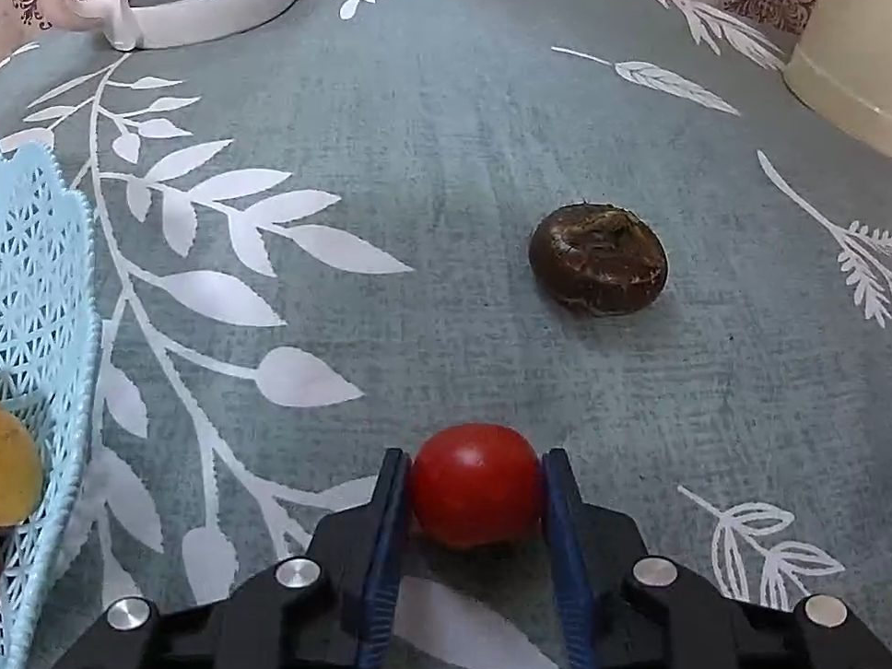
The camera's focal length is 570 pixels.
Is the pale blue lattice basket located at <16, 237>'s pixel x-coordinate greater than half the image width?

no

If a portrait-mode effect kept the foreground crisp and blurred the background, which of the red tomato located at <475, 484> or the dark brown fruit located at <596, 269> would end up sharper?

the red tomato

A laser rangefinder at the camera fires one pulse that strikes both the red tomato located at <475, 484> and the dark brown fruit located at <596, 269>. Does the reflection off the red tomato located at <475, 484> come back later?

no

